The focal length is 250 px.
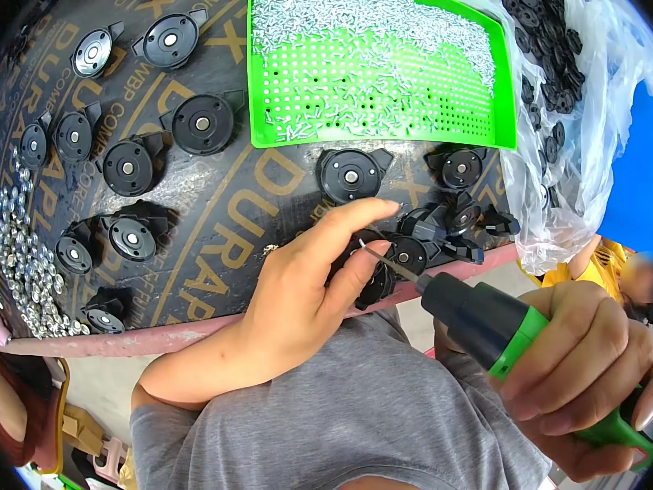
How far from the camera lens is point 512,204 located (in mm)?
249

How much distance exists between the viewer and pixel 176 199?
0.166m

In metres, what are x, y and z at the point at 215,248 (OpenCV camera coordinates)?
(-0.089, 0.002, 0.187)

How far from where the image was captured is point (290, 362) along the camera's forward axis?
0.157m

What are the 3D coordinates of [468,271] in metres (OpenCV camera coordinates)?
(0.168, 0.031, 0.262)

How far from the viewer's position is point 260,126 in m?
0.154

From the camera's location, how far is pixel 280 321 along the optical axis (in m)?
0.143

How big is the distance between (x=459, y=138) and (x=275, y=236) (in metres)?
0.193

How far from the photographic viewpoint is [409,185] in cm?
21.4

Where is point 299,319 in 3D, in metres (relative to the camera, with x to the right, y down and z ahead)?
(-0.016, 0.044, 0.143)

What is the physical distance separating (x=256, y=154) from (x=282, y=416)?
19.5 cm

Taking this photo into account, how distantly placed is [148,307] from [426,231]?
26.6 cm

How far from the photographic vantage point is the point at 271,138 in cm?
15.9

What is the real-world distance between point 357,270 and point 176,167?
0.497 ft

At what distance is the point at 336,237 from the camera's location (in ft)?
0.451

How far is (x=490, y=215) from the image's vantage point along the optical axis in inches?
9.60

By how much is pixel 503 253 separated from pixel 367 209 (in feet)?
0.815
